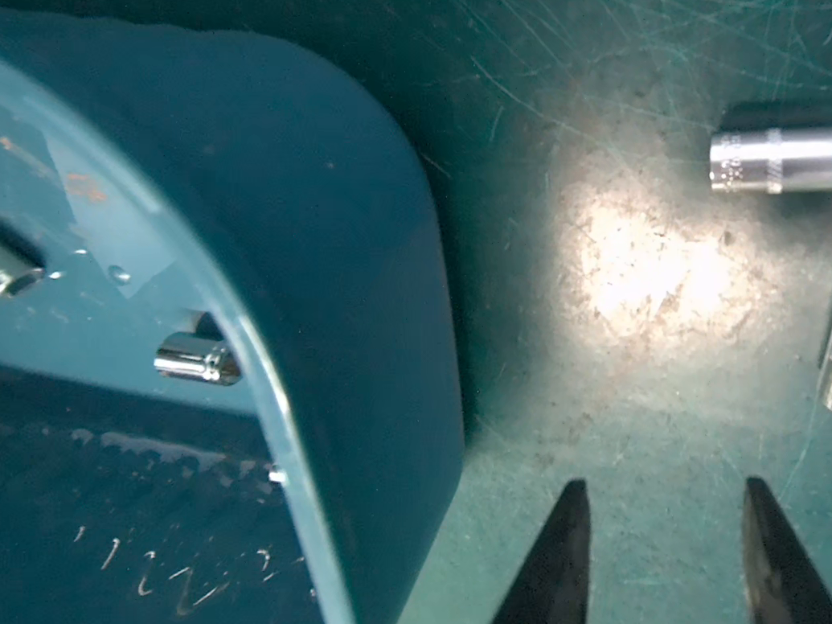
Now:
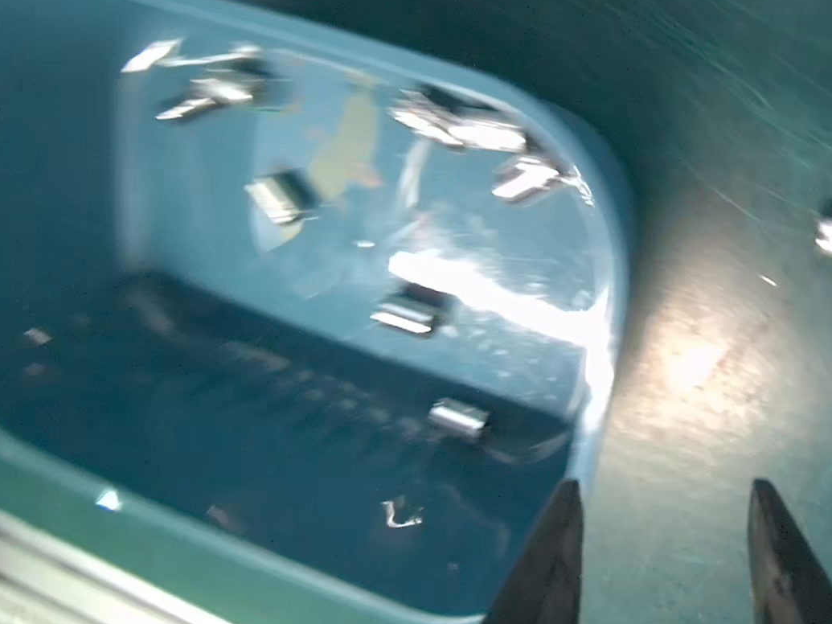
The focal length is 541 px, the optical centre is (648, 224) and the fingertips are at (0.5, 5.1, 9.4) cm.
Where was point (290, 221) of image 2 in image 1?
[16, 286]
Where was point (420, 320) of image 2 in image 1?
[209, 362]
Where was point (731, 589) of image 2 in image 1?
[700, 607]
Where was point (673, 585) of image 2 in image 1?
[631, 609]
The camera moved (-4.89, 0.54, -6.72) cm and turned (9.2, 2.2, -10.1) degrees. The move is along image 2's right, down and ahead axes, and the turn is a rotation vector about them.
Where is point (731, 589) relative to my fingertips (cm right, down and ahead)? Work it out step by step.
In image 1: (700, 607)
Lens distortion: small
With the camera's turn undone = (700, 607) rotated by (-9.2, -2.2, 10.1) degrees = (599, 757)
Parallax in y = 757 - 589 = 168 px
Pixels from centre = 757 - 224 = 533 px
Depth = (focal length · move down - pixels from centre · move ahead) / parallax = (541 · 0.54 - 533 · (-6.72)) / 168 = (292.14 - (-3581.76)) / 168 = 3873.9 / 168 = 23.1 cm
Right of the camera ≈ 3.5 cm
Down from the camera ≈ 14.6 cm
From the fingertips = (right, down, depth) - fingertips = (3.5, 14.6, 23.1) - (0.5, 5.1, 9.4) = (3.0, 9.5, 13.7) cm
Between the fingers? no
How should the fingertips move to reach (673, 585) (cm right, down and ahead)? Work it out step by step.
In image 1: (631, 609)
Lens distortion: small
With the camera's turn undone = (631, 609) rotated by (-9.2, -2.2, 10.1) degrees = (520, 747)
Parallax in y = 747 - 585 = 162 px
Pixels from centre = 747 - 224 = 523 px
Depth = (focal length · move down - pixels from centre · move ahead) / parallax = (541 · 0.54 - 523 · (-6.72)) / 162 = (292.14 - (-3514.56)) / 162 = 3806.7 / 162 = 23.5 cm
Right of the camera ≈ 1.1 cm
Down from the camera ≈ 14.6 cm
From the fingertips = (right, down, depth) - fingertips = (1.1, 14.6, 23.5) - (0.5, 5.1, 9.4) = (0.6, 9.5, 14.1) cm
Between the fingers? no
